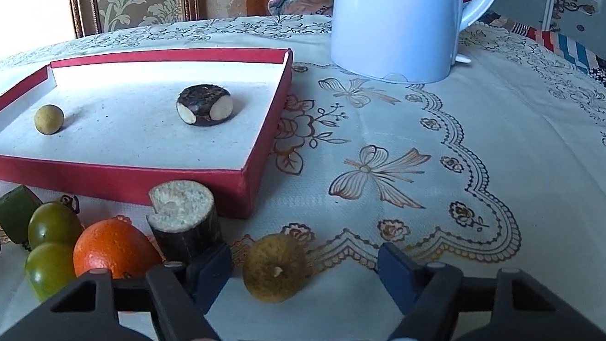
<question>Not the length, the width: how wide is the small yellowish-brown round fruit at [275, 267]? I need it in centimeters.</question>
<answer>Close to 2.9 cm.</answer>
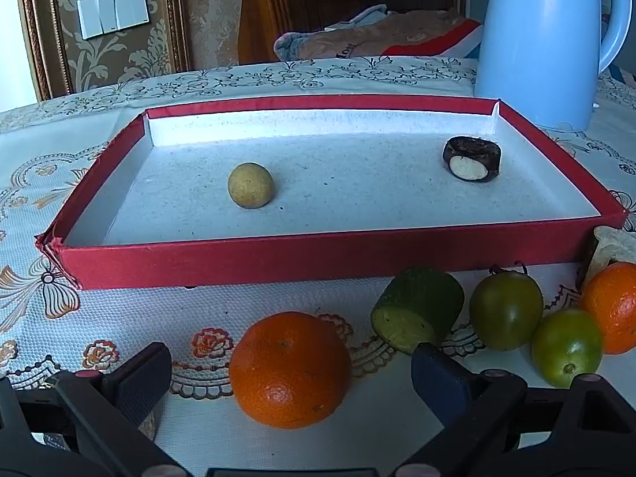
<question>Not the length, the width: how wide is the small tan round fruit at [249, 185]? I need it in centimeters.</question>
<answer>Close to 2.9 cm.</answer>
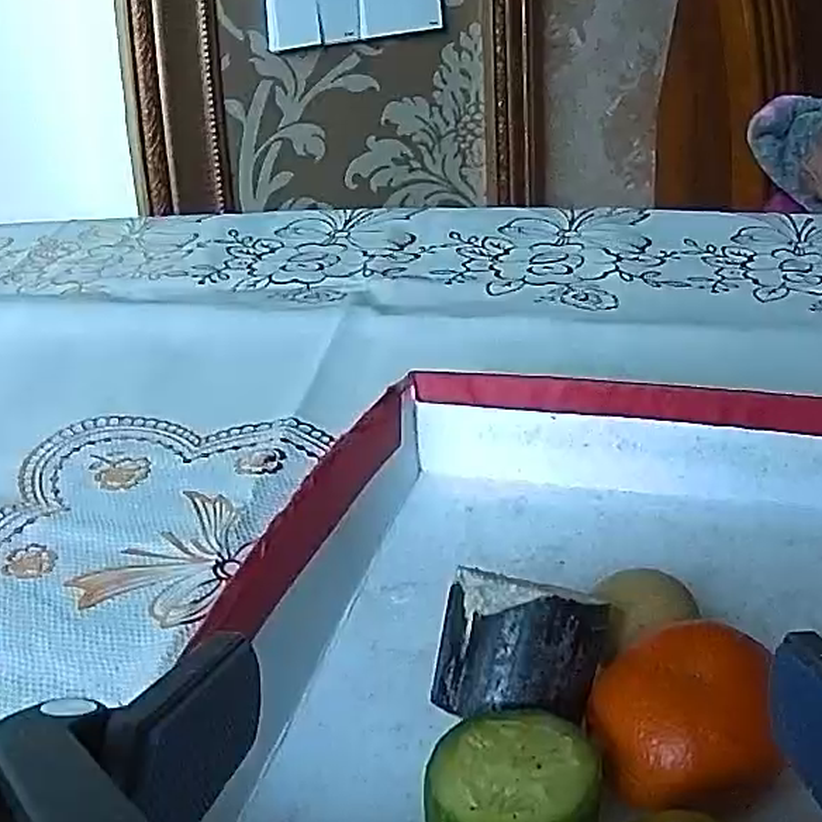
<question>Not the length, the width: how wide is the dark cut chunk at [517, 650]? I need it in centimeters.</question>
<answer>Close to 3.4 cm.</answer>
